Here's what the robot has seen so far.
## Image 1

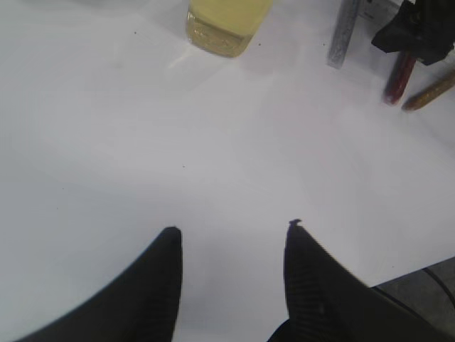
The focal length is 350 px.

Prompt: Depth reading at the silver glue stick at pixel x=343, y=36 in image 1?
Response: 34.4 cm

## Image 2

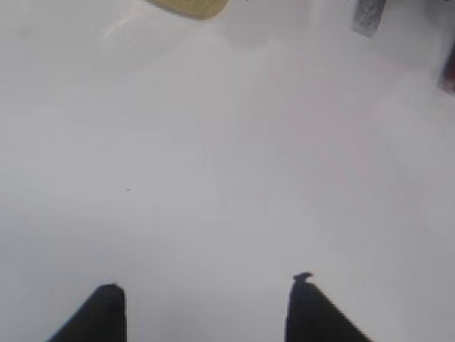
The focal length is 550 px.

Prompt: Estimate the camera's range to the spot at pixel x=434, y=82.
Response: 36.6 cm

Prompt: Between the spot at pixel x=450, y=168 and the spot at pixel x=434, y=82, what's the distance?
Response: 5.6 cm

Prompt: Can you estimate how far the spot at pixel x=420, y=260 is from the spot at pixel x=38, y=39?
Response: 26.8 cm

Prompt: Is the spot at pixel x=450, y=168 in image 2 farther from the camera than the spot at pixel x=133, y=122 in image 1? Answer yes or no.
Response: Yes

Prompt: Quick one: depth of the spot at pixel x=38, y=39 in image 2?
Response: 30.8 cm

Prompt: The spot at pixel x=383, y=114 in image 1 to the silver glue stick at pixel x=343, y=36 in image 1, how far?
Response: 8.8 cm

